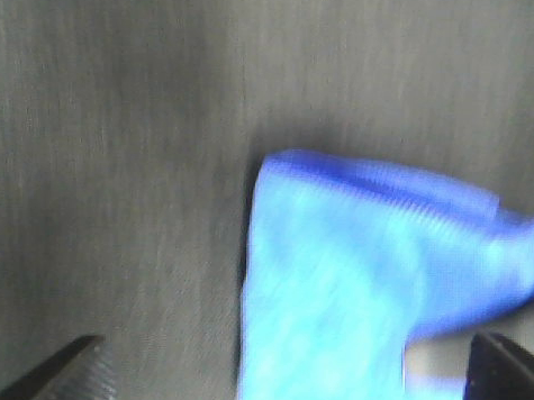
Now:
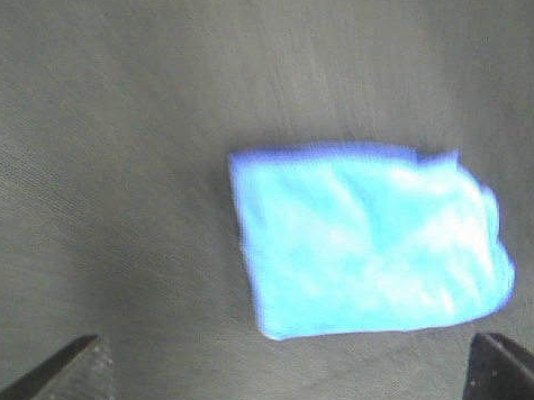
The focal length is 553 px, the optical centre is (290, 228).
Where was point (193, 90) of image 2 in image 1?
[223, 34]
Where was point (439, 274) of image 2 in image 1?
hidden
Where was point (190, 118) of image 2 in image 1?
[207, 76]
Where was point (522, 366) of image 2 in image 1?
on the gripper
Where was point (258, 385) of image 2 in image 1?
out of view
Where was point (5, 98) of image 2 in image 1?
out of view
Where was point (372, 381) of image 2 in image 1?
out of view
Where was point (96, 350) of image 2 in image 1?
on the gripper
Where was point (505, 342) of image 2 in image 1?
on the gripper
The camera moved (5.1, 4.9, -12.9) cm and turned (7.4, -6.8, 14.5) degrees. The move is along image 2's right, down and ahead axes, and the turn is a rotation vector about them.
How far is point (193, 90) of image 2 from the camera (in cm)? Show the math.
Same point in image 1: (223, 34)
Lens distortion: small
Corrected for the turn = (223, 34) rotated by (-7.4, 6.8, -14.5) degrees = (254, 126)
Parallax in x = 254 - 193 = 61 px
Pixels from centre = 254 - 290 = -36 px
Depth = (focal length * move right - pixels from centre * move ahead) / parallax = (553 * 5.1 - (-36) * (-12.9)) / 61 = (2820.3 - 464.4) / 61 = 2355.9 / 61 = 38.6 cm
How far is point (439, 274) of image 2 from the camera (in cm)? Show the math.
Same point in image 1: hidden, so can't triangulate
Depth by eye: about 38.7 cm
